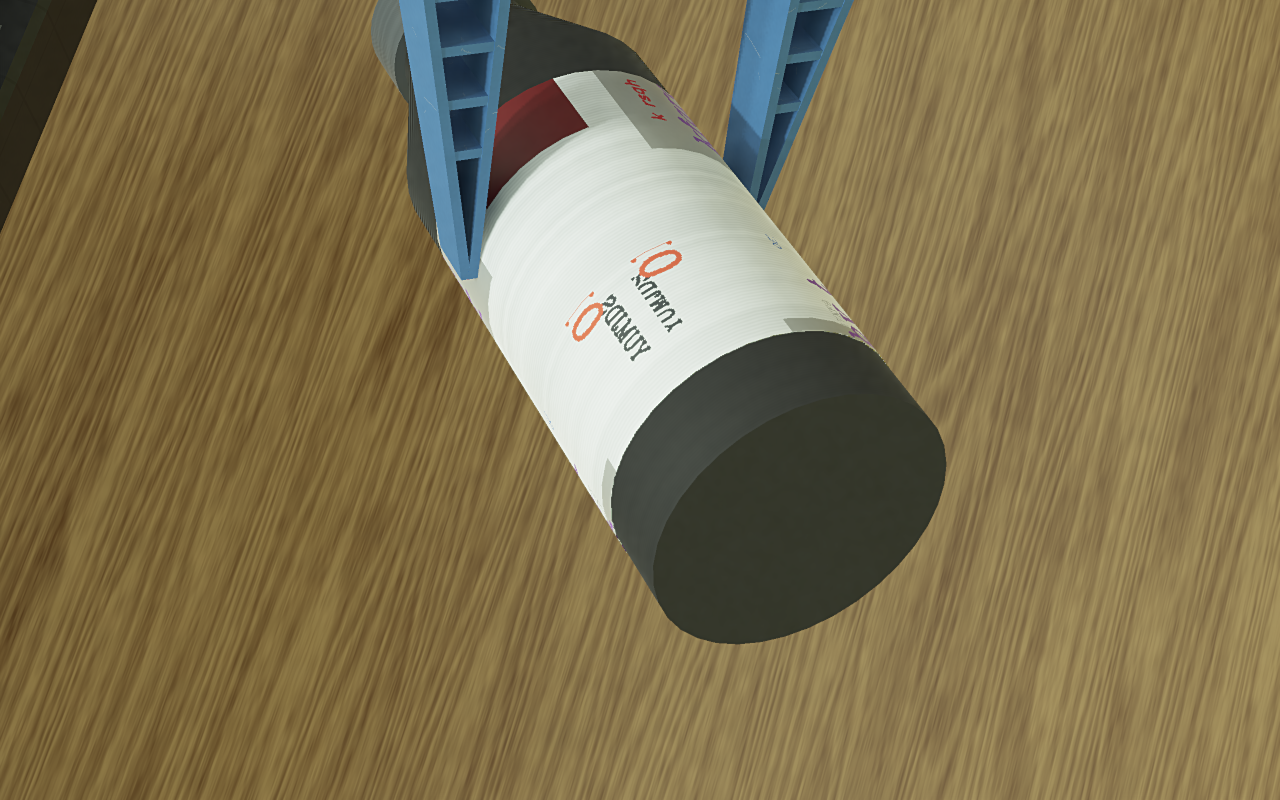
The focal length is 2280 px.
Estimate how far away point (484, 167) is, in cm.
35.8
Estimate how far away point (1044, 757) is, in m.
1.400
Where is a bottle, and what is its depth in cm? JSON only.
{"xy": [681, 344], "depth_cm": 33.3}
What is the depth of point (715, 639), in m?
0.346
